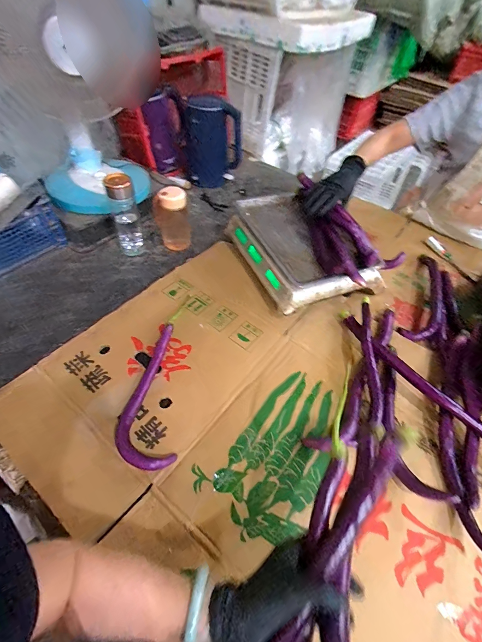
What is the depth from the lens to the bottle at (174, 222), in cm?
82.9
